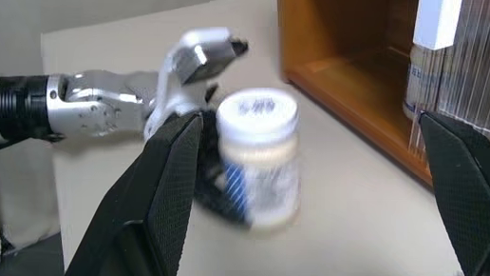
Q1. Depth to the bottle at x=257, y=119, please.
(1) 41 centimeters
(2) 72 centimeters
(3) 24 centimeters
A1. 3

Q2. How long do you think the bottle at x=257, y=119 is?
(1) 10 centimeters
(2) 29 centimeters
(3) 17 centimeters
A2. 1

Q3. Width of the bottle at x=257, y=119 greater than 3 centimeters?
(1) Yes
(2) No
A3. 1

